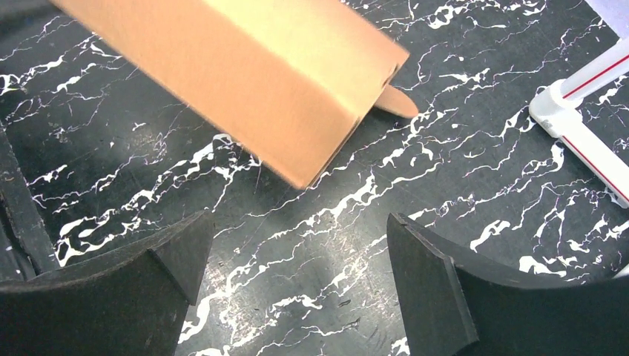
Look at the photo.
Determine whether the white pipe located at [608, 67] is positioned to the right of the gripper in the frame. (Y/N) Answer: Y
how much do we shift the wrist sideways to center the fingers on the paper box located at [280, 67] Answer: Left by 0.010 m
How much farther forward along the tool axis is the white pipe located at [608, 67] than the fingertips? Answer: 0.169 m
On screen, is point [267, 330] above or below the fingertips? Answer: Below
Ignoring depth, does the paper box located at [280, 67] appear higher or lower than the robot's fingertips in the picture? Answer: Higher
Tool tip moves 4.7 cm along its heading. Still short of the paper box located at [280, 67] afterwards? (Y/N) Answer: Y
